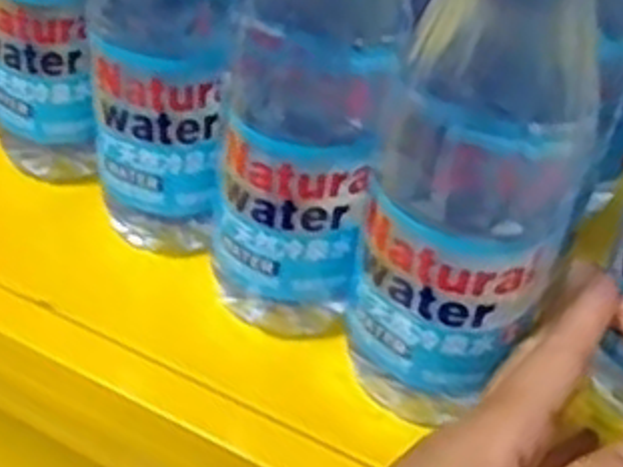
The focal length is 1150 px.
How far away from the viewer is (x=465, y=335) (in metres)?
0.392

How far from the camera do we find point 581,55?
342 mm

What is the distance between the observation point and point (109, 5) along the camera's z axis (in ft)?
1.378

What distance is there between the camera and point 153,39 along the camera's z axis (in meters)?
0.422

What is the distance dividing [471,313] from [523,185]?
0.050m

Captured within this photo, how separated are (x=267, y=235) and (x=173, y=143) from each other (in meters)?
0.055

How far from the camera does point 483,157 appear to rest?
34.8cm

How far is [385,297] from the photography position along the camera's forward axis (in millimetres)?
394

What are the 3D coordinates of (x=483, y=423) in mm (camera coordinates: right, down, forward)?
(49, 56, 358)

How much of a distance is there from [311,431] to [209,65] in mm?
142

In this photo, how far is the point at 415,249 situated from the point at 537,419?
0.061 metres

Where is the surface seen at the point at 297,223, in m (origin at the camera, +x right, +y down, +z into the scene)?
(-0.006, -0.004, 0.409)

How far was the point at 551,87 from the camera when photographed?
0.344m

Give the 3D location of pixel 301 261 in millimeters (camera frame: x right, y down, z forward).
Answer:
(-5, 10, 424)

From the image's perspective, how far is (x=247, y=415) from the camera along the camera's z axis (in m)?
0.448

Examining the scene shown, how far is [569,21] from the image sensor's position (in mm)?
336

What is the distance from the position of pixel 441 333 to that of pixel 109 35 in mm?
161

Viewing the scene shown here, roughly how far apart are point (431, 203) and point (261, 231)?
0.267 feet
